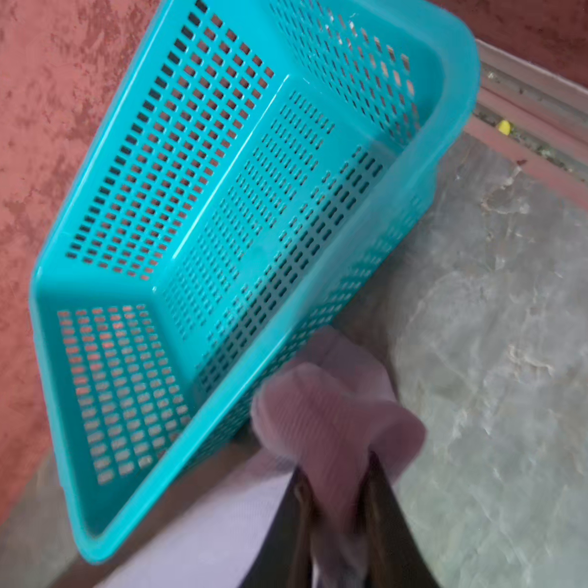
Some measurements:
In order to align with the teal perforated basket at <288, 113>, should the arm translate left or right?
left
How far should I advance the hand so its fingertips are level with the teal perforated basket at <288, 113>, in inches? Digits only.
11.2
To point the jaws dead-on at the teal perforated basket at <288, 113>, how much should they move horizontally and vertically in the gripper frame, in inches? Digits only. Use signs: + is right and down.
-1.8, -3.4
